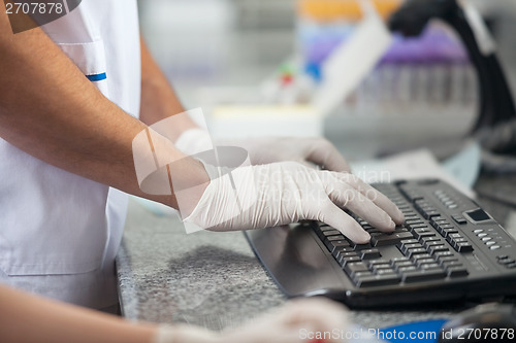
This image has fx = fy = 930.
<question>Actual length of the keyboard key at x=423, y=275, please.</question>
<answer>4 centimetres.</answer>
